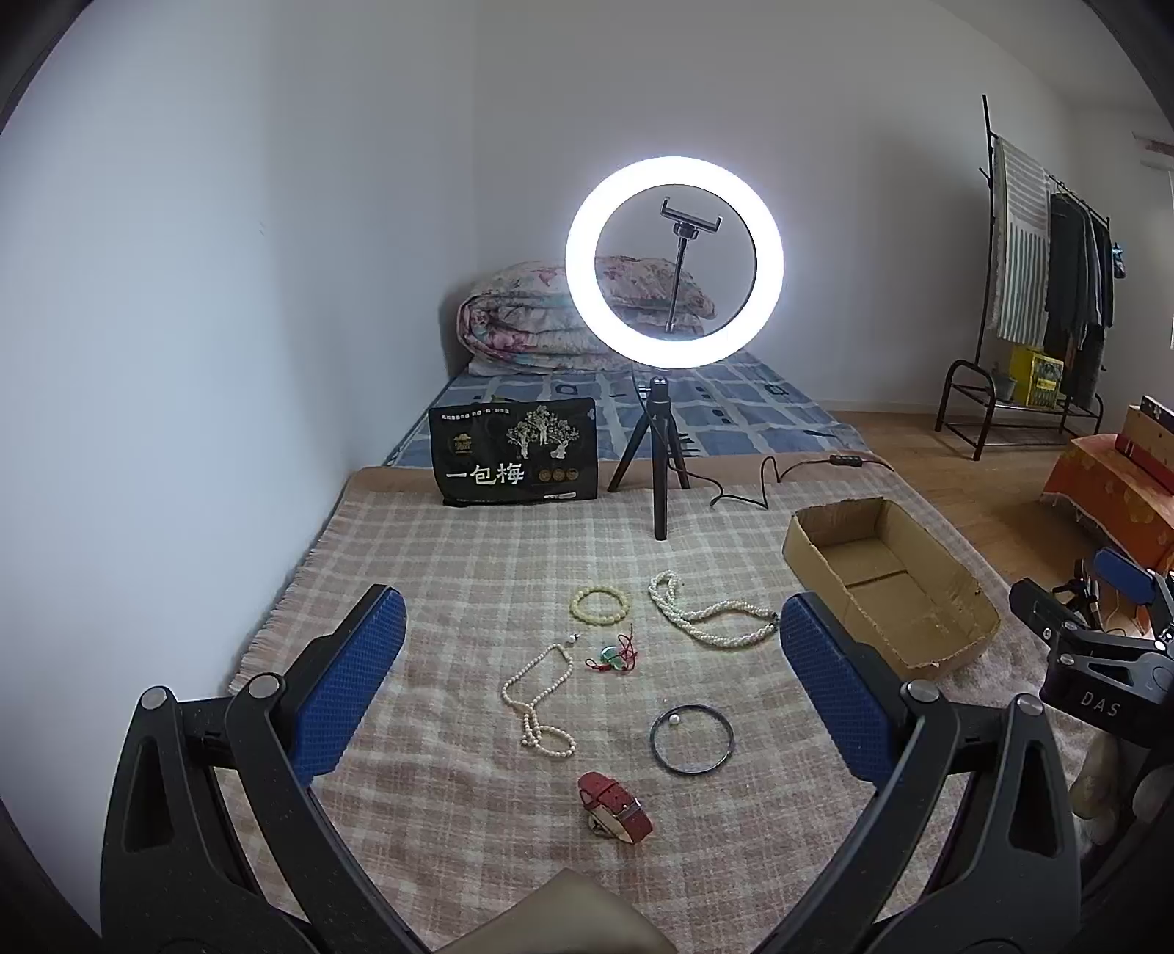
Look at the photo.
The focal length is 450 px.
<question>How wide is the black snack bag, so I know how far to open the claw?</question>
<answer>Around 142 mm</answer>
<question>Length of the black snack bag?</question>
<answer>Around 231 mm</answer>
<question>Which has the larger distance to the camera, the plaid blanket seen at (458, 820) or the black snack bag?</question>
<answer>The black snack bag</answer>
<question>Q: distance between the plaid blanket seen at (458, 820) and the black snack bag seen at (511, 452)?</question>
<answer>Around 465 mm</answer>
